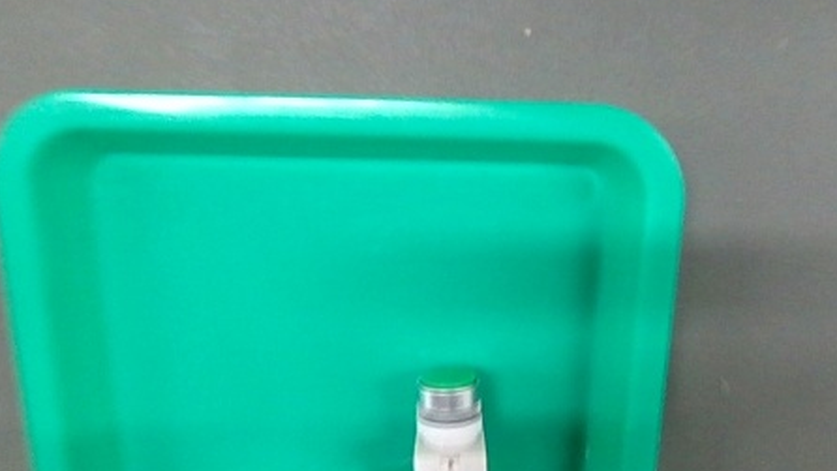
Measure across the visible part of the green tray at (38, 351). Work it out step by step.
Physical size ≈ 26.6 cm
Opposite edges: (25, 434), (660, 446)
Apparent size = √((660 - 25)² + (446 - 434)²) = 635 px
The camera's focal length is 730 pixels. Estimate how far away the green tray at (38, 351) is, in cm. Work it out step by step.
Depth = focal length · physical size / apparent size = 730 · 26.6 / 635 = 30.6 cm
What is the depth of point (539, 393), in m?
0.329
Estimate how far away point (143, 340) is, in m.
0.319
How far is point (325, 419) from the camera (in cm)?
33.1
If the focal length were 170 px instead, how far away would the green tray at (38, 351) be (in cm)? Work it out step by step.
Depth = focal length · physical size / apparent size = 170 · 26.6 / 635 = 7.1 cm
